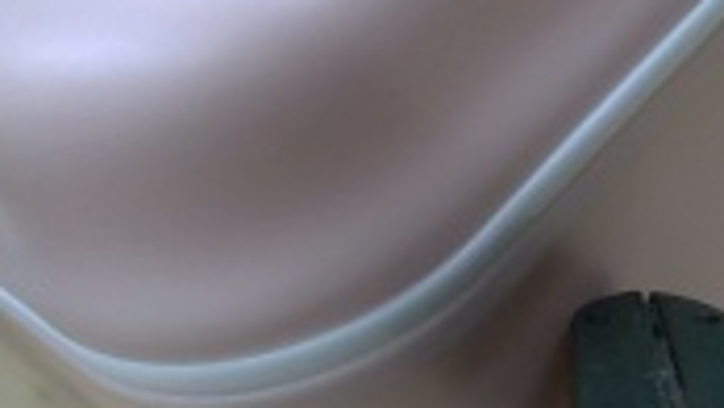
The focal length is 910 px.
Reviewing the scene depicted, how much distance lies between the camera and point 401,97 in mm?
70

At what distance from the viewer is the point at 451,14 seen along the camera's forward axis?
0.071 meters

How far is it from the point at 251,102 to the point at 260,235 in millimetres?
10

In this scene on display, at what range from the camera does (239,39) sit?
0.068 metres

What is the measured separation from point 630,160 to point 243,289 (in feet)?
0.126

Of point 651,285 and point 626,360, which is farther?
point 651,285

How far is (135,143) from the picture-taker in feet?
0.227

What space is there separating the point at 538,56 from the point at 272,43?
2.3 cm

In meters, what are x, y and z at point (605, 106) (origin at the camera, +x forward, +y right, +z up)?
(0.081, 0.022, 0.009)

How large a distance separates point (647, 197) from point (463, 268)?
1.06 inches

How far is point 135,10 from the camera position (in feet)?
0.237

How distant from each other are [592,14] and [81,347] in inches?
2.10

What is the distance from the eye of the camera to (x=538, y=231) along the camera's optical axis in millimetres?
79

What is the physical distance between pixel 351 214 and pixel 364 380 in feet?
0.053

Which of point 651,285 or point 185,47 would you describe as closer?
point 185,47

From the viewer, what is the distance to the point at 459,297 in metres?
0.076

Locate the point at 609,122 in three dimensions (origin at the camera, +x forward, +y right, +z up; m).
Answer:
(0.081, 0.022, 0.008)

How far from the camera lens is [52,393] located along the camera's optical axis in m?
0.282

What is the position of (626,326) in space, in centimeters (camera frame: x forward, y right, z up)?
(9.0, 2.7, -1.2)

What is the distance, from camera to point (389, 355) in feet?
0.251
